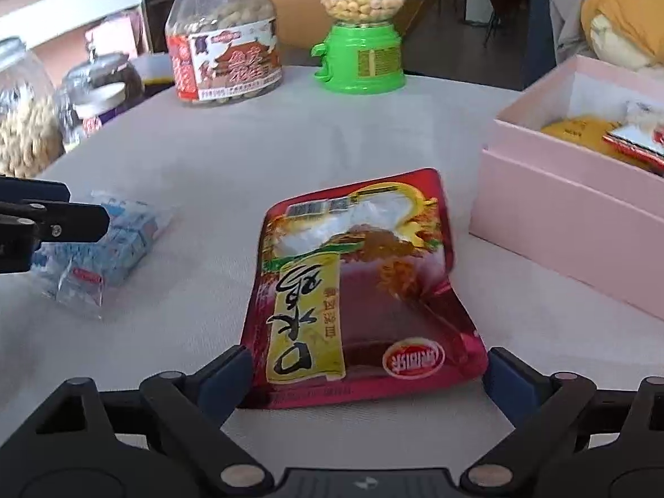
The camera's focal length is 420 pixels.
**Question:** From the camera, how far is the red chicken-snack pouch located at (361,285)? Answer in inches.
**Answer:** 6.6in or so.

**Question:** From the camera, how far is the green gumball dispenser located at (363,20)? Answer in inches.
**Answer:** 13.8in or so.

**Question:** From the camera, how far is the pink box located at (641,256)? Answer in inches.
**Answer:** 6.3in or so.

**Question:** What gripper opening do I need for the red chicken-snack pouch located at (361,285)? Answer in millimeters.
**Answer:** I'd say 88mm.

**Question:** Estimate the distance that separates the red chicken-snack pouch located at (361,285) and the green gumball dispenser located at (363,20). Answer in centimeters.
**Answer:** roughly 29.3cm

